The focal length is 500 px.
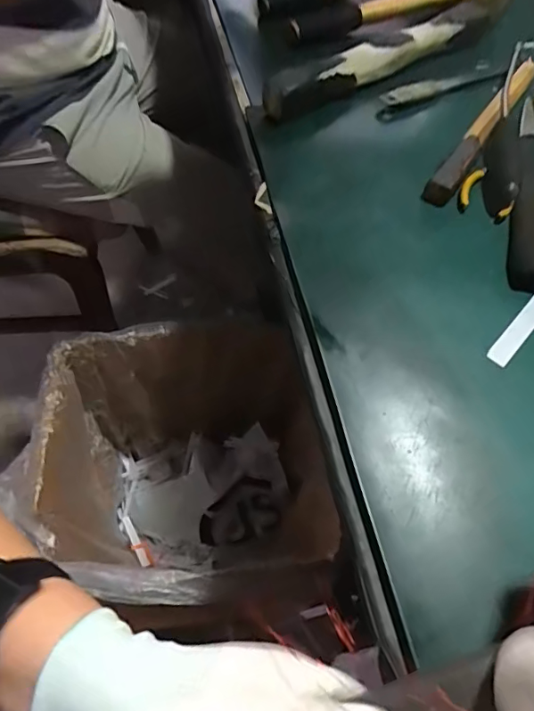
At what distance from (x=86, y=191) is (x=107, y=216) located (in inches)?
2.21

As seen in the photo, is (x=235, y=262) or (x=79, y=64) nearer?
(x=79, y=64)

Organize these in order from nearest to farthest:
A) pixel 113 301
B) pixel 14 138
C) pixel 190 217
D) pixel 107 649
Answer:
pixel 107 649 → pixel 14 138 → pixel 190 217 → pixel 113 301

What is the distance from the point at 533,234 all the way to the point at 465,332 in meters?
0.117

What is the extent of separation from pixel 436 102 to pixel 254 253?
0.555 m

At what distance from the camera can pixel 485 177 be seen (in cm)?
47.0

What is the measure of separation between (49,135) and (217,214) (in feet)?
1.068

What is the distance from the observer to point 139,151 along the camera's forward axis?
711 mm

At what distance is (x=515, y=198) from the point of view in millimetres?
440

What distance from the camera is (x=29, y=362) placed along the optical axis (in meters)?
1.044

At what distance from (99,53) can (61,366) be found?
0.407 metres

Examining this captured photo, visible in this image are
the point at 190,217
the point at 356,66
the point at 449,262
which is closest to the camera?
the point at 449,262

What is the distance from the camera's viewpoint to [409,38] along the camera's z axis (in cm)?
54.9

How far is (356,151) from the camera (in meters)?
0.512

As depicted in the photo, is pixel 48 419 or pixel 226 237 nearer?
pixel 48 419

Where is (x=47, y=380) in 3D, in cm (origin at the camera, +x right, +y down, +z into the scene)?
(-28.9, 3.4, 66.7)

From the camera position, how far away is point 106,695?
7.97 inches

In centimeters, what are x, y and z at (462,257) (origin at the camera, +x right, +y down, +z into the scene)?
(16.5, -8.3, 42.8)

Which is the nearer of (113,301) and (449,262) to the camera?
(449,262)

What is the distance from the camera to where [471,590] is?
11.44 inches

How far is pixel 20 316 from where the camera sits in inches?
37.24

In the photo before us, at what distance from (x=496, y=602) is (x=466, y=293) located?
0.233m

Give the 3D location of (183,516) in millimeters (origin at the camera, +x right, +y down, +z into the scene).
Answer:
(-143, 275, 850)
